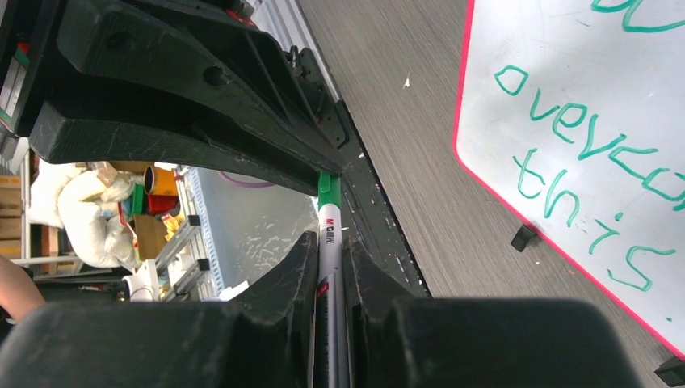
- Give the 3D distance separating the surface at x=243, y=150 and the surface at x=182, y=129. A rough figure will do.
- 3cm
- What depth would a depth sensor at the camera report for the surface at x=220, y=46? A rough figure will do.
- 15cm
- Can you tell if the surface at x=243, y=150 is more than 7cm away from the camera? Answer yes or no.
- yes
- Along the viewing direction, how far away is the surface at x=355, y=118? A rough figure will do.
- 53cm
- What depth does the camera see the surface at x=123, y=134 at? A rough figure will do.
- 12cm
- Camera distance of the surface at x=479, y=142? A rough figure will do.
- 34cm
- Between the surface at x=355, y=118 and the surface at x=220, y=46, what's the distance? A rough figure will do.
- 39cm
